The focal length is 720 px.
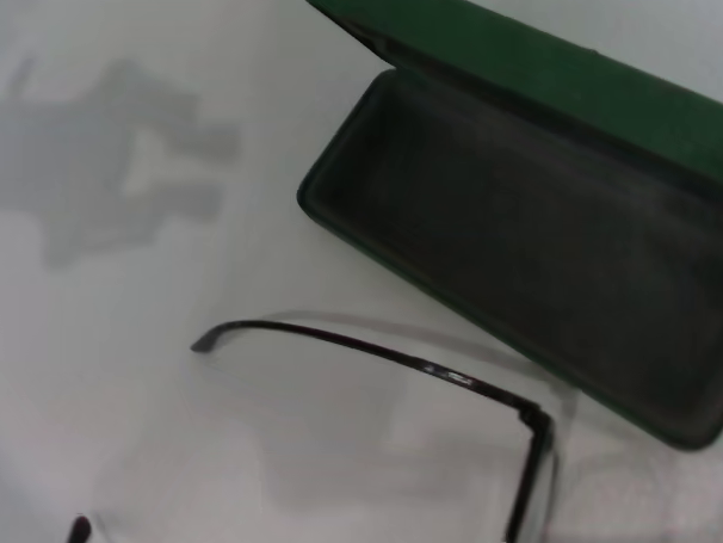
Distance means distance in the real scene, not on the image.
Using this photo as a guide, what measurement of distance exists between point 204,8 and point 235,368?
0.155 meters

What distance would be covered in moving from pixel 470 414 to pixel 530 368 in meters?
0.023

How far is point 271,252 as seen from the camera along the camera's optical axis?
10.16 inches

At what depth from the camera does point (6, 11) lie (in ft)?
1.137

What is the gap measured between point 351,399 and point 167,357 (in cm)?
7.1

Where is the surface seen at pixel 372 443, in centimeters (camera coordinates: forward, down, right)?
(22.6, 5.4, 0.4)

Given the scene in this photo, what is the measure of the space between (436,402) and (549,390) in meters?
0.034

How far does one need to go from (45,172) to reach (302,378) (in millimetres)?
150

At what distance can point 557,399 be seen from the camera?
21.3 cm

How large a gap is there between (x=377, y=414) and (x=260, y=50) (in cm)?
15.3

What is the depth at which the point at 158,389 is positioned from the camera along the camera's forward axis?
10.02 inches

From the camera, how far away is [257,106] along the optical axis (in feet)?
0.922

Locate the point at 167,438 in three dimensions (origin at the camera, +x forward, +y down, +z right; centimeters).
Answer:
(24.7, 5.7, -6.6)

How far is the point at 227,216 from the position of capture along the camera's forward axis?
0.269 meters

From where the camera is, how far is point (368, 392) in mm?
231

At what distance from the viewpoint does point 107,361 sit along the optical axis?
26.5 centimetres

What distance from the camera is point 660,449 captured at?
0.661ft

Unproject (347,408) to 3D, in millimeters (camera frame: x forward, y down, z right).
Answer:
(231, 44, -4)
